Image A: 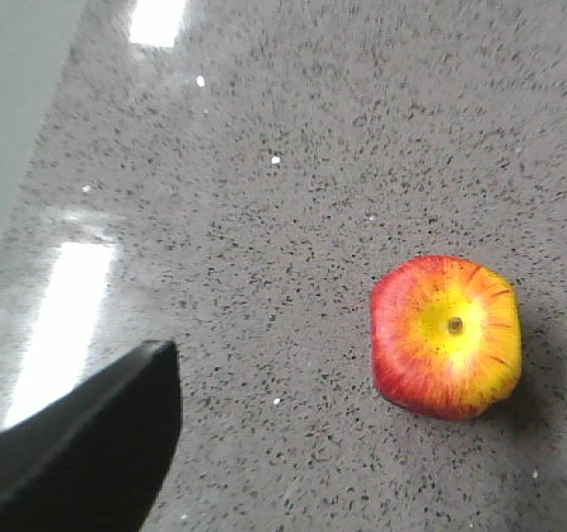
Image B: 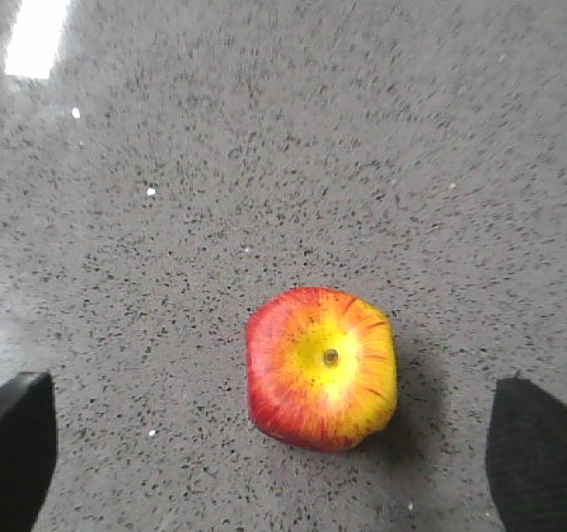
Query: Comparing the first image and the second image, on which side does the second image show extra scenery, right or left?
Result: right
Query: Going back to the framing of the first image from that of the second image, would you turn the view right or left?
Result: left
